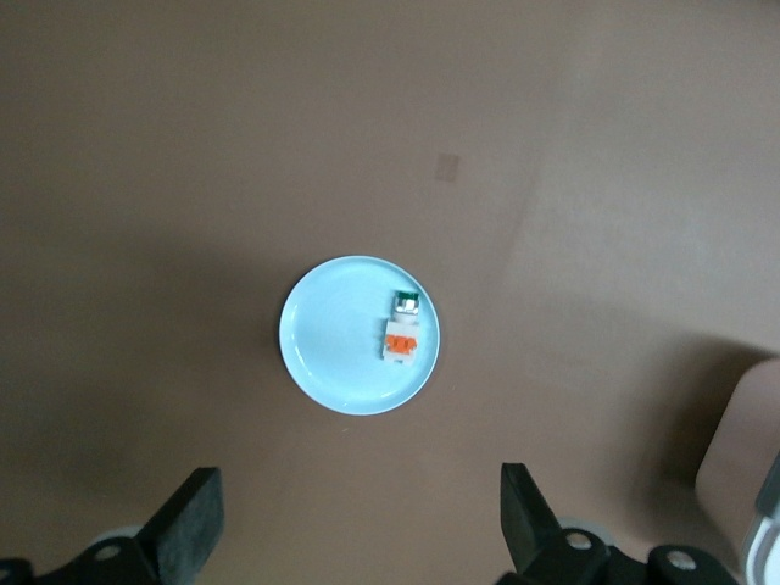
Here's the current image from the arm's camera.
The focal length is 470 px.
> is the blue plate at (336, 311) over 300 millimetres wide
no
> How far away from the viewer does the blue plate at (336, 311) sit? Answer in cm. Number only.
55.3
